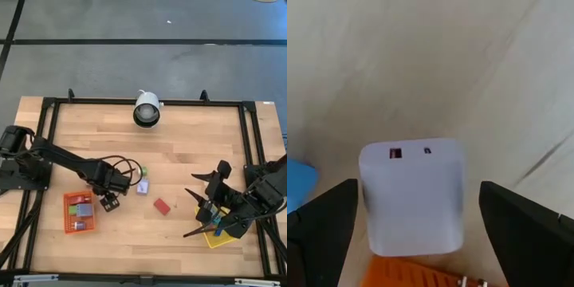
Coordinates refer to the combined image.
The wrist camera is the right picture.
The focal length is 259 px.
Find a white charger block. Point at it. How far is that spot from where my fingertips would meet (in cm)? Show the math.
Where the fingertips would meet: at (417, 191), depth ≈ 11.0 cm
White charger block: at (411, 195), depth ≈ 9.8 cm
Forward = object depth - fingertip depth = 9.8 - 11.0 = -1.2 cm
Right of the fingertips ≈ -0.3 cm
Down from the fingertips ≈ 0.0 cm
Straight-line distance = √(forward² + right² + down²) = √((-1.2)² + (-0.3)² + 0.0²) = 1.2 cm
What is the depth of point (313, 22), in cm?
10.0
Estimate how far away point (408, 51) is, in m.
0.10
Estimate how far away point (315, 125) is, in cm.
11.6
